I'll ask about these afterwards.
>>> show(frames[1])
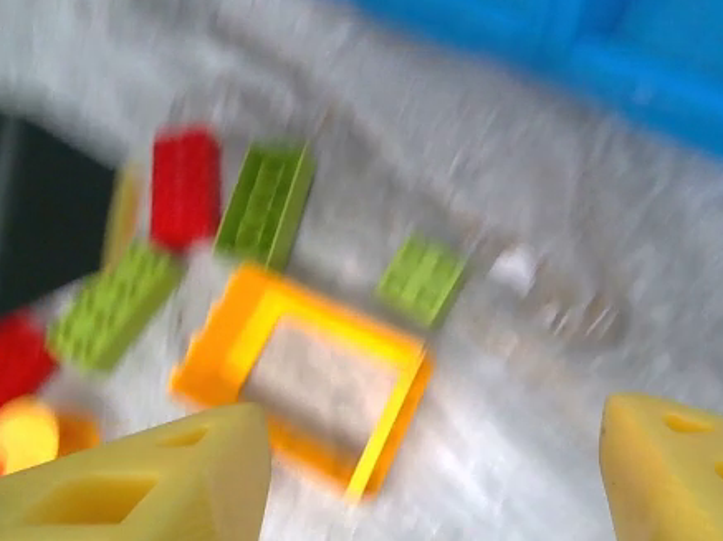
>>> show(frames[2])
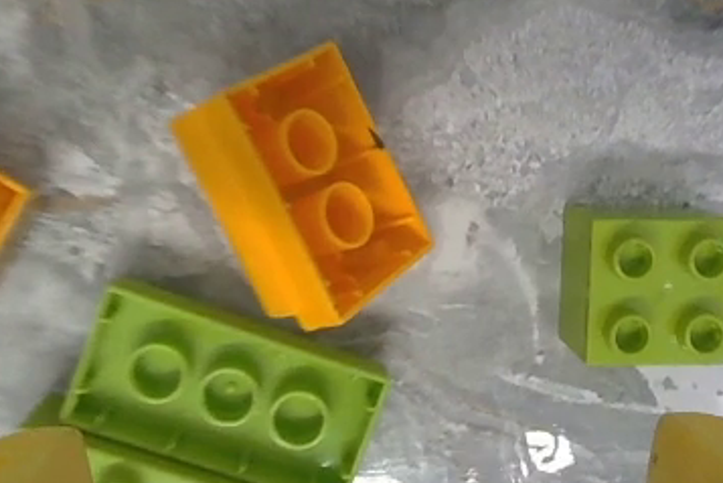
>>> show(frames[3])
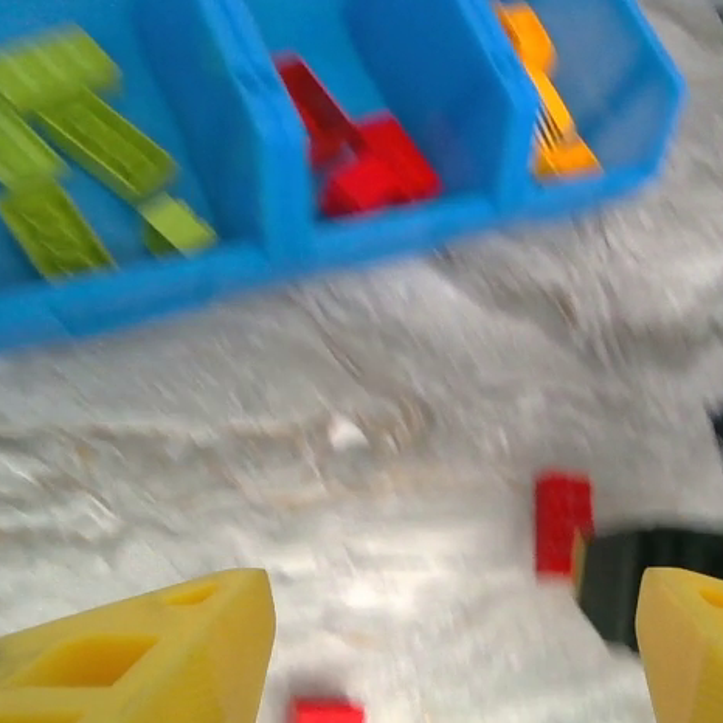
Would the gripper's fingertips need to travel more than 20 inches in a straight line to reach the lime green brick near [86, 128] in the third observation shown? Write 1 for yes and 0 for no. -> 0
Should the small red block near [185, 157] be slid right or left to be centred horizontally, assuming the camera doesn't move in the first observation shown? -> Right.
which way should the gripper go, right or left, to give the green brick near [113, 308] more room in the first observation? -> Right.
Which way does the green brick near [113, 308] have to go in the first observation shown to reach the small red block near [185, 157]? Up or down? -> Up.
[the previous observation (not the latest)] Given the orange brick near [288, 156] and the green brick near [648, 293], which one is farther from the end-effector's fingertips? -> The green brick.
